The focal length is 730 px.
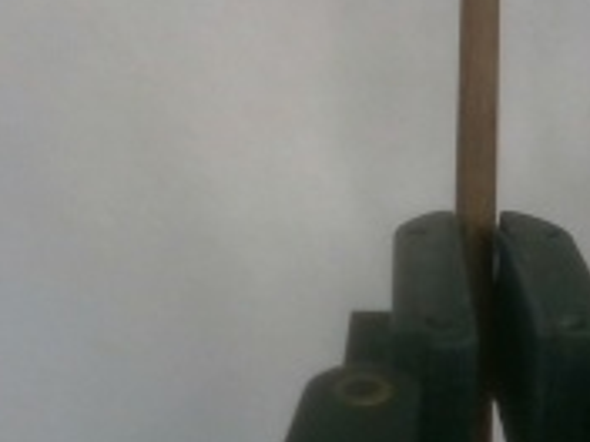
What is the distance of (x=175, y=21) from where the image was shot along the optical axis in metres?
0.17

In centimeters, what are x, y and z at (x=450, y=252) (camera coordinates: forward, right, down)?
(8.5, 1.9, 0.4)

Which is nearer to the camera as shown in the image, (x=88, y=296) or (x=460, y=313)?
(x=460, y=313)

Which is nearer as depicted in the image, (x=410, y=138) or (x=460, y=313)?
(x=460, y=313)

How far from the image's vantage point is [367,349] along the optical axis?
80 millimetres

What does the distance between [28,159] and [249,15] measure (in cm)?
5.6

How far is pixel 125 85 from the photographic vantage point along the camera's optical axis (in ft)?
0.54

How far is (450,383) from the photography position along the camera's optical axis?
0.232 ft

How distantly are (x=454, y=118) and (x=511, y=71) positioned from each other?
0.02 meters

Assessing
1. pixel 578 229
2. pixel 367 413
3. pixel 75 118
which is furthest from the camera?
pixel 75 118

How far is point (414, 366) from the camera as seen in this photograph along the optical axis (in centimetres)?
7.2

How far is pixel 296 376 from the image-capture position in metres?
0.15

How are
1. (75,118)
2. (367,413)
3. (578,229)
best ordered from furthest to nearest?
(75,118) → (578,229) → (367,413)

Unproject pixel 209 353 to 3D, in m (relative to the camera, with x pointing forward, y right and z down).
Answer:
(0.152, -0.017, 0.027)

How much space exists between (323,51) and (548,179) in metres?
0.06

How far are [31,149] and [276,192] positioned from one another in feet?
0.17

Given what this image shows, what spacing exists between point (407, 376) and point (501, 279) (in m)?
0.02

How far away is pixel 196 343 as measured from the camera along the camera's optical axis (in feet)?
0.50

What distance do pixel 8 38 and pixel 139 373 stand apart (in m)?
0.08

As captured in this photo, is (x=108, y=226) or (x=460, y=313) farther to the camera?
(x=108, y=226)

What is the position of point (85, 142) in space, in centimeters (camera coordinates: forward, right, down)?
(16.3, -4.3, -1.7)

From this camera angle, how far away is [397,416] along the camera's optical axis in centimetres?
6.3

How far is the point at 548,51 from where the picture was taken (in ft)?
0.49
